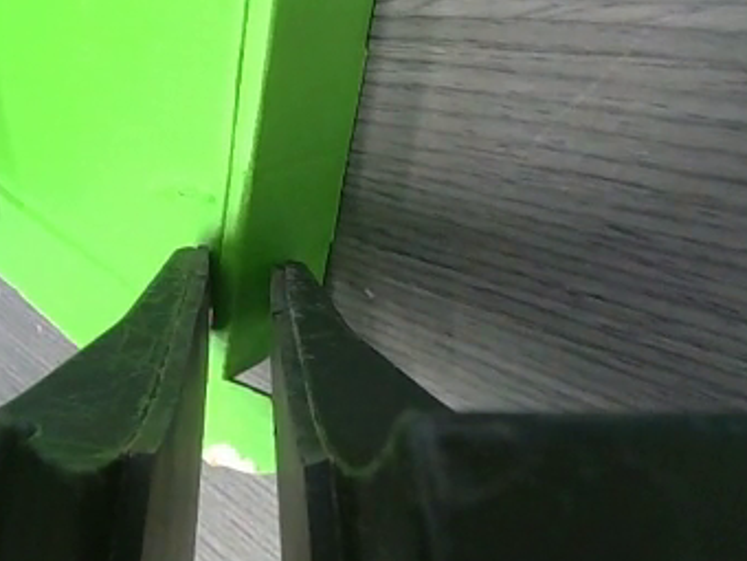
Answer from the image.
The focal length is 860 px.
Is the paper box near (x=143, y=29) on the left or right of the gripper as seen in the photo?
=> left
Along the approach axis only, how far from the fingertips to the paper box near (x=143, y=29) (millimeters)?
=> approx. 29 mm
